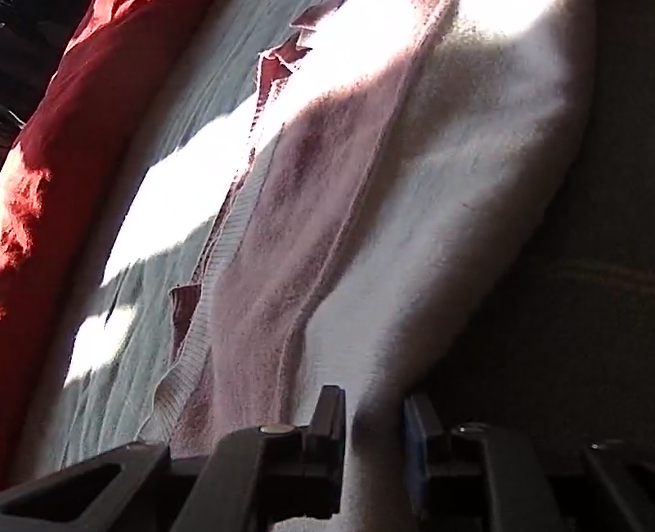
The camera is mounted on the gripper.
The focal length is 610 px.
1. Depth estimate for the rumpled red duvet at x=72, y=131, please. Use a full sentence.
From where the picture was taken, the rumpled red duvet at x=72, y=131 is about 77.3 centimeters away.
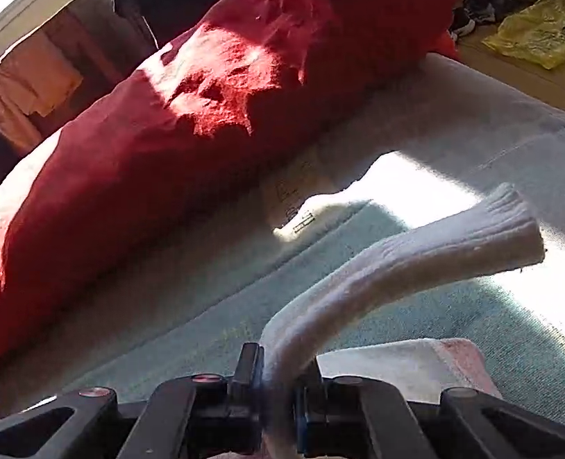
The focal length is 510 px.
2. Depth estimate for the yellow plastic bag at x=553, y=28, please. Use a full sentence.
From where the picture was taken, the yellow plastic bag at x=553, y=28 is about 147.2 centimeters away.
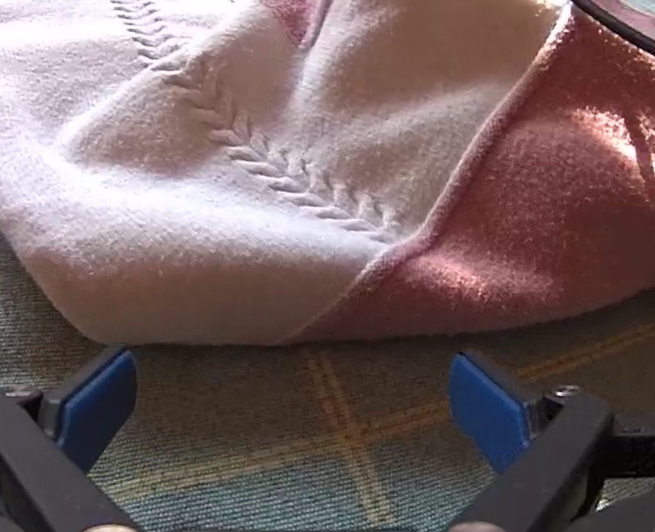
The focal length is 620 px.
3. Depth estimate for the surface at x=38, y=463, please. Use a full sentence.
From where the picture was taken, the surface at x=38, y=463 is about 7.4 centimeters away.
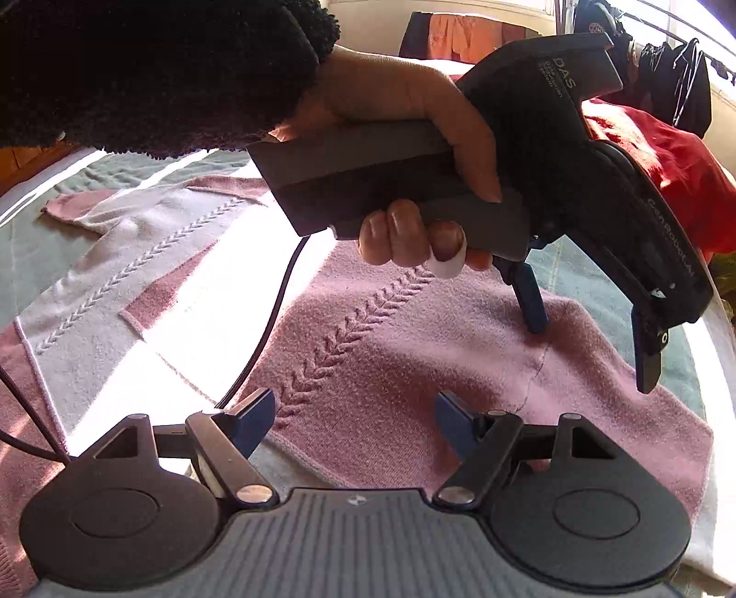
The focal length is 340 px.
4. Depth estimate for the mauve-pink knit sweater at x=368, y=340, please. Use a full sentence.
From where the picture was taken, the mauve-pink knit sweater at x=368, y=340 is about 21.8 centimeters away.
